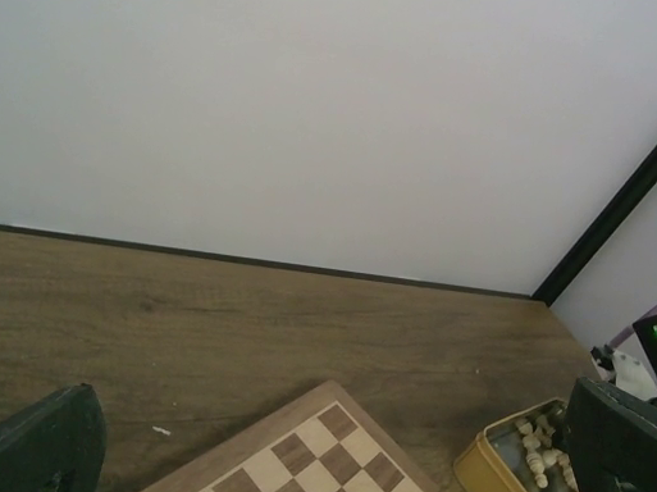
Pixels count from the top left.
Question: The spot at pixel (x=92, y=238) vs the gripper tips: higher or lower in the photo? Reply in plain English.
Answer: The spot at pixel (x=92, y=238) is higher in the photo.

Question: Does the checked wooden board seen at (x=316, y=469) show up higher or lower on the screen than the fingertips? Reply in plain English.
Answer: In the photo, the checked wooden board seen at (x=316, y=469) appears lower than the fingertips.

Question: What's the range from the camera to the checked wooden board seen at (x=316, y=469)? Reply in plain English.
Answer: 41.7 cm.

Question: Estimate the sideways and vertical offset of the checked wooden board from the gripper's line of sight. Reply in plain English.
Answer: That's 1.3 cm left and 28.4 cm down.

